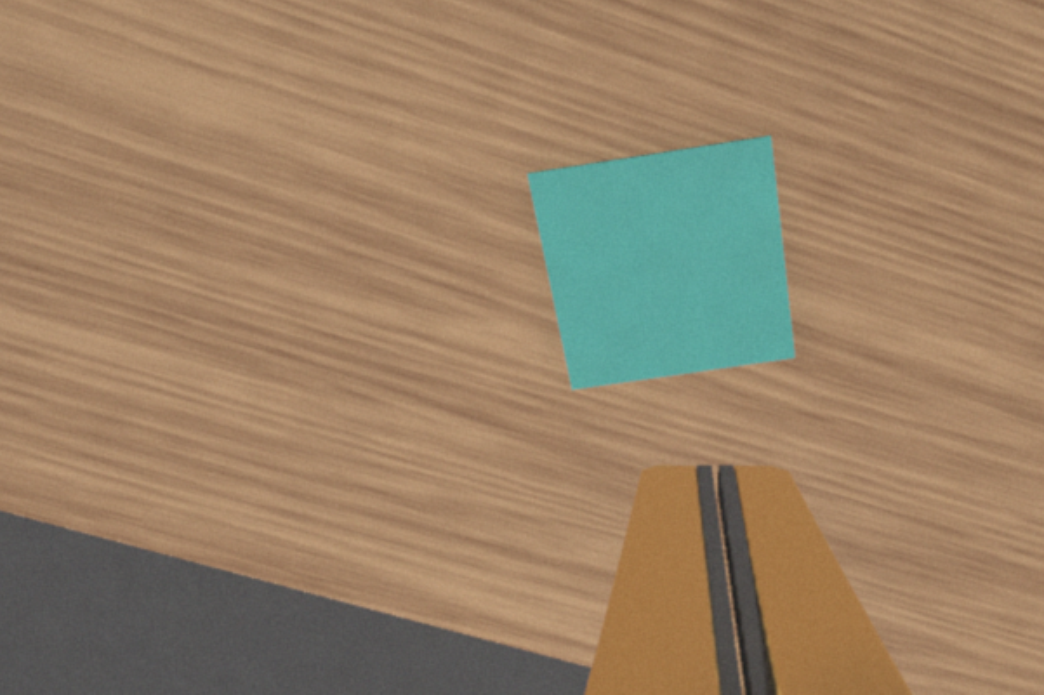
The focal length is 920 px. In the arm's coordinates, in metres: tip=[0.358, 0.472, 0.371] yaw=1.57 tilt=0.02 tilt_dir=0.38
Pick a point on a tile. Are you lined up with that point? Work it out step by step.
Tile: pixel (666, 261)
Going straight down, the gripper lands at: (660, 95)
Offset right in the image: about 0.003 m
Offset up in the image: about -0.073 m
Image right, in the arm's axes = (cos(yaw), sin(yaw)) = (cos(1.57), sin(1.57)) = (0.001, 1.000)
Image up, in the arm's axes = (-sin(yaw), cos(yaw)) = (-1.000, 0.001)
Move = offset right * image right + offset up * image up = 0.003 * (0.001, 1.000) + (-0.073) * (-1.000, 0.001) = (0.073, 0.003) m
Target = tip + move = (0.358, 0.472) + (0.073, 0.003) = (0.431, 0.475) m
Length of the move = sqrt(0.073^2 + 0.003^2) = 0.073 m
Lined up (within 0.02 m)? 0.073 >= 0.02, so no
